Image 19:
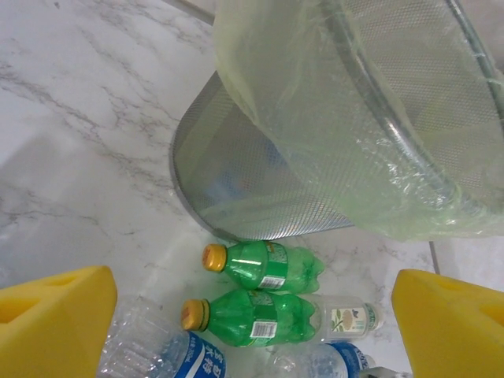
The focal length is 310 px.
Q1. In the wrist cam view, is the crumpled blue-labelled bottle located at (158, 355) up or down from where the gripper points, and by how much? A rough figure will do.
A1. down: 224 mm

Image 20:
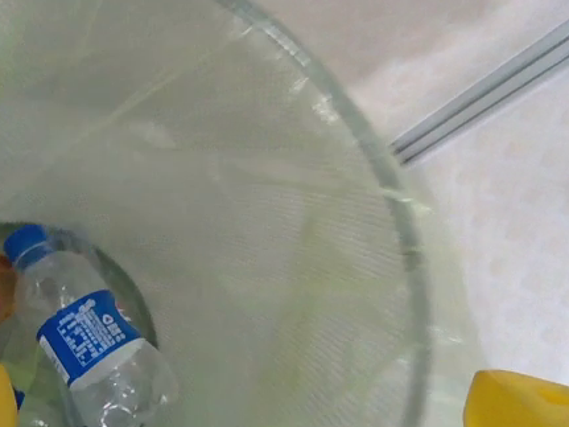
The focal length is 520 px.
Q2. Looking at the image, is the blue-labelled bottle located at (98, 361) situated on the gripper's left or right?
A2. left

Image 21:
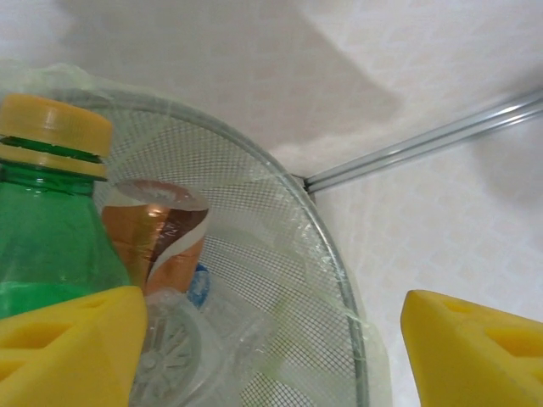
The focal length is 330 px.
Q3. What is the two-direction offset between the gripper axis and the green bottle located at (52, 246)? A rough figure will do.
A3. left: 68 mm / up: 12 mm

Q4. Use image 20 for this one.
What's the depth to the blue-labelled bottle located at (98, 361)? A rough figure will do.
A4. 312 mm

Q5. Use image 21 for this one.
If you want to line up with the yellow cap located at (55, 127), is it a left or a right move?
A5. left

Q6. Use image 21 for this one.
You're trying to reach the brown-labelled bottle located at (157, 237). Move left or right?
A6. left

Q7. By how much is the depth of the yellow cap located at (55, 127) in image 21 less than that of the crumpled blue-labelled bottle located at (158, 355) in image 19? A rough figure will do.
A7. 205 mm

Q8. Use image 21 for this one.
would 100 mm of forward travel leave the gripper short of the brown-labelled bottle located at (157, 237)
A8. no

